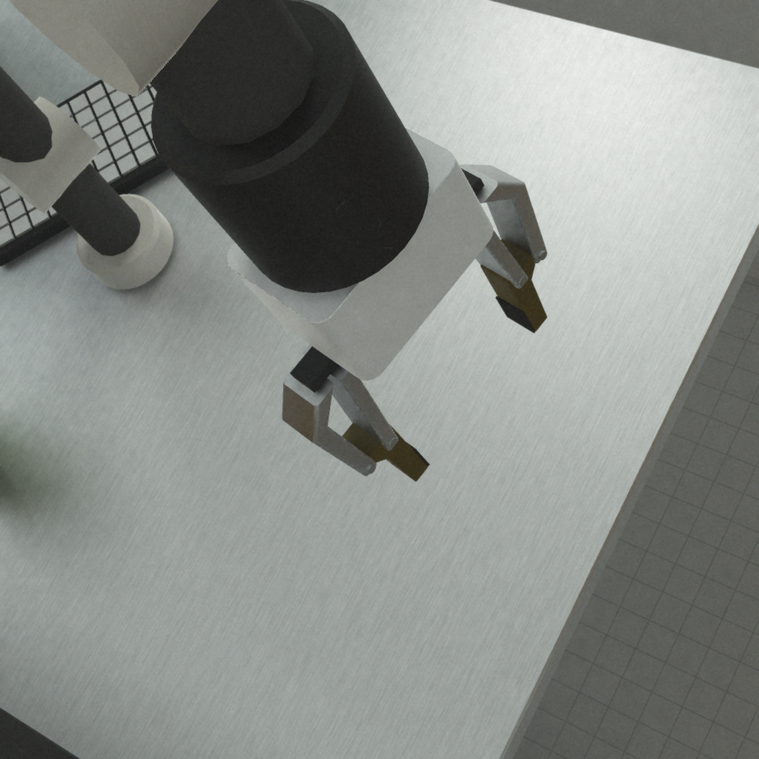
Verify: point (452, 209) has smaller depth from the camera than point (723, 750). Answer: Yep
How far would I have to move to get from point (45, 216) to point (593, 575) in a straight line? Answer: Roughly 600 millimeters
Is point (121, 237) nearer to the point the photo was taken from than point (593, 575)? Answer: Nope
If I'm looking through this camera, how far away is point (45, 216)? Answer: Roughly 1176 millimeters
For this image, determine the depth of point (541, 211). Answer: Roughly 1047 millimeters
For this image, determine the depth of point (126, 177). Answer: Roughly 1170 millimeters
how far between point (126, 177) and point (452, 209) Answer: Roughly 755 millimeters
